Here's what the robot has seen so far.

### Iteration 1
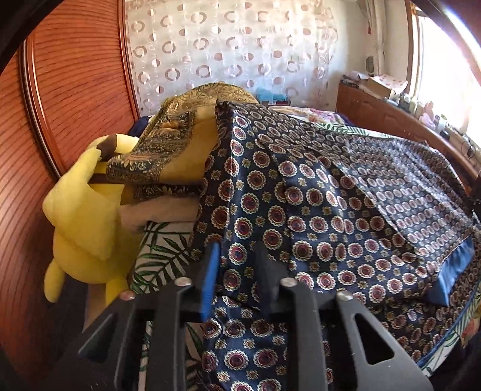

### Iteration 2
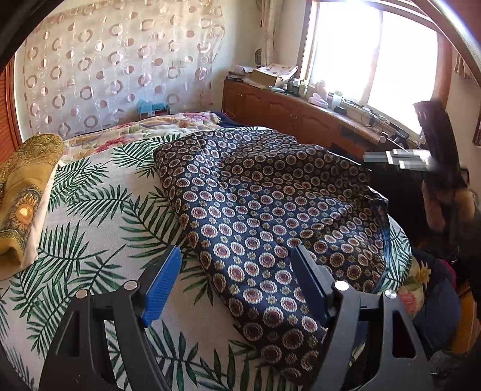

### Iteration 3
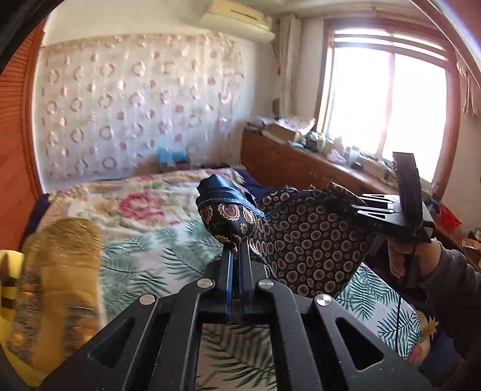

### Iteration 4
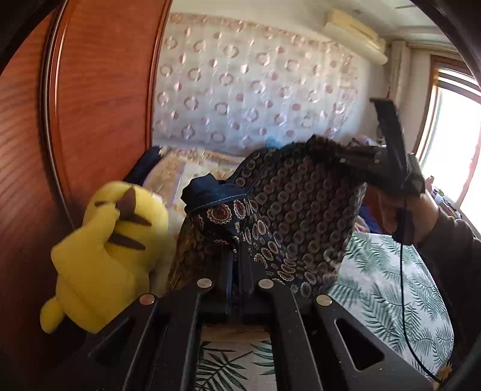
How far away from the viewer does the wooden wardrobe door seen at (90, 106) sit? 0.394 m, roughly.
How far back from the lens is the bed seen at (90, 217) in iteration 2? I'd estimate 0.181 m.
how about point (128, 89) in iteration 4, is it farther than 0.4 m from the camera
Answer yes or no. Yes
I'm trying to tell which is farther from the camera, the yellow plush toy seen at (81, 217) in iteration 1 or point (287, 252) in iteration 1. It would be the yellow plush toy seen at (81, 217) in iteration 1.
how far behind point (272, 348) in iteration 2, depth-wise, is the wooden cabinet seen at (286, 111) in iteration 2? My estimate is 1.302 m.
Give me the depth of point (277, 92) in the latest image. Roughly 1.620 m.
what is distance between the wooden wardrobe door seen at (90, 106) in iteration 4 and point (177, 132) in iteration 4 Approximately 1.512 m.
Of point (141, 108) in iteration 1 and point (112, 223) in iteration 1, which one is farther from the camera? Point (141, 108) in iteration 1 sits farther back.
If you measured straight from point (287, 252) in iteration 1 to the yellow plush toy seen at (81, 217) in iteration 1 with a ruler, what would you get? approx 0.309 m
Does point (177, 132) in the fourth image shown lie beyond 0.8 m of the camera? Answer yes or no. Yes
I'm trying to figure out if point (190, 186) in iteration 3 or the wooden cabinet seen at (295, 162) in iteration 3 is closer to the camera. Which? point (190, 186) in iteration 3
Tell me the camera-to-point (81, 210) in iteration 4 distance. I'd say 0.453 m.
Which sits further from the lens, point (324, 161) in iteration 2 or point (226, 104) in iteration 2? That's point (226, 104) in iteration 2.
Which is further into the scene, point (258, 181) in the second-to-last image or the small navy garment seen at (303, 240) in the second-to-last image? Point (258, 181) in the second-to-last image is farther.
